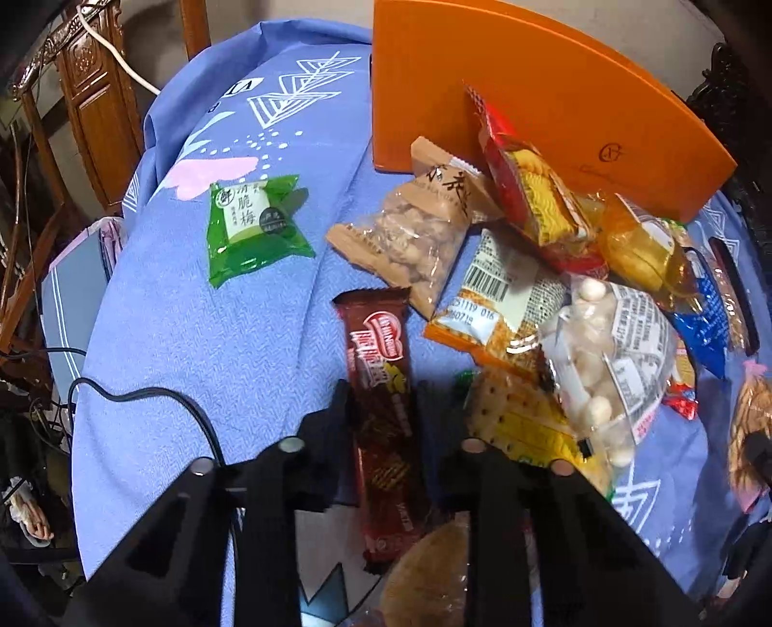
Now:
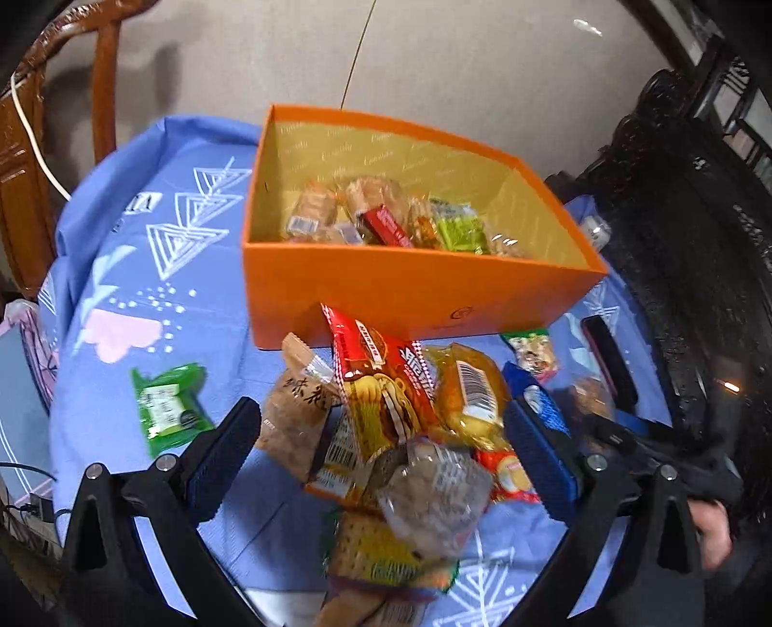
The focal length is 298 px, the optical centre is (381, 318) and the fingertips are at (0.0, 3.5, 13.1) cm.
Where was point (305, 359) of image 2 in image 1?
[441, 159]
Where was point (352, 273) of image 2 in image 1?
[498, 66]
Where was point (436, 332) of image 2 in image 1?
[584, 178]
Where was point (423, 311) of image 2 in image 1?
[572, 138]
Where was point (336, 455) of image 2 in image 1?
[478, 281]
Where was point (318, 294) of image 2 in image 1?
[458, 88]
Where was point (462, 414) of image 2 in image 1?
[635, 244]
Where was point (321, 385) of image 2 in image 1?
[465, 172]
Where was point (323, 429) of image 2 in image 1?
[461, 244]
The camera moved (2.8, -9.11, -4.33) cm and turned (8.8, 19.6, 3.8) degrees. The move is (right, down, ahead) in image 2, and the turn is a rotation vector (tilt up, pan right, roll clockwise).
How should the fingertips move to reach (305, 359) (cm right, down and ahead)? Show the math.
Same point in image 1: (441, 159)
Lens distortion: too large to triangulate
Depth by eye ≈ 19.6 cm
Right of the camera ≈ -5.2 cm
Down from the camera ≈ 2.8 cm
From the fingertips = (right, down, depth) − fingertips = (-5.2, 2.8, 19.6) − (0.0, 3.5, 13.1) = (-5.2, -0.7, 6.5) cm
Between the fingers? no
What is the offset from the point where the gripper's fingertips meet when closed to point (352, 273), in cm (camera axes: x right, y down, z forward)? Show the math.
Same point in image 1: (498, 66)
Lens distortion: too large to triangulate
Depth by eye ≈ 16.2 cm
Right of the camera = (x − centre x) × depth / focal length = (352 − 381) × 16.2 / 298 = -1.6 cm
Down from the camera = (y − centre y) × depth / focal length = (273 − 318) × 16.2 / 298 = -2.4 cm
From the fingertips = (right, down, depth) − fingertips = (-1.6, -2.4, 16.2) − (0.0, 3.5, 13.1) = (-1.6, -5.9, 3.1) cm
Between the fingers? no
